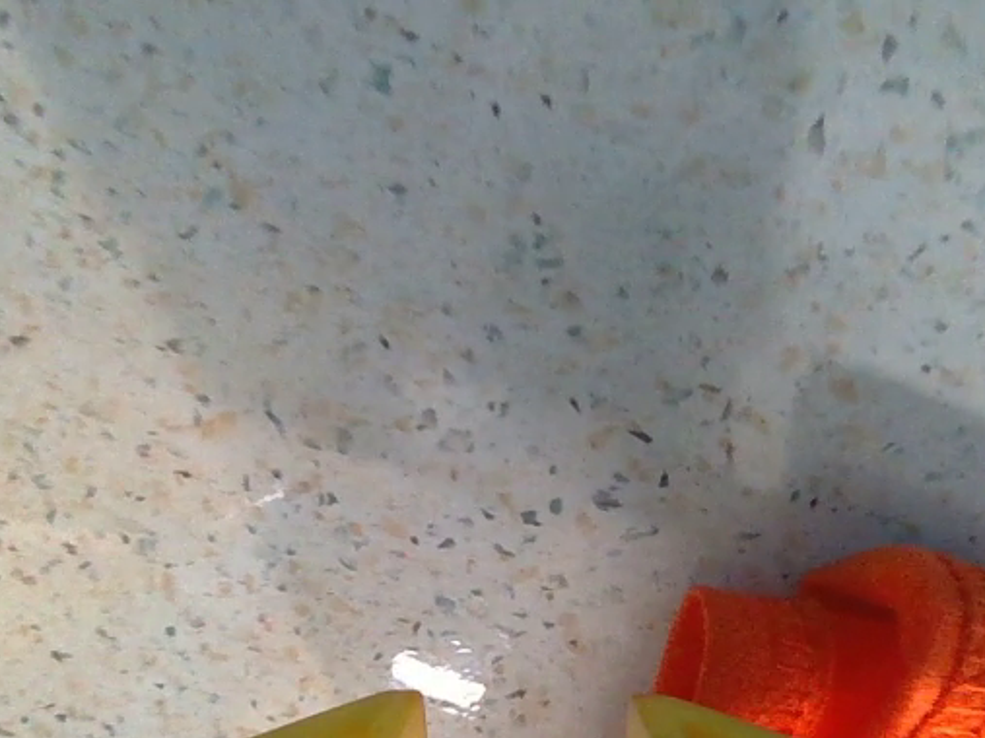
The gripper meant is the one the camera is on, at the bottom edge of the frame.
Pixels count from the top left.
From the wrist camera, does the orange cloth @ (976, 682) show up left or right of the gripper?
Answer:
Right
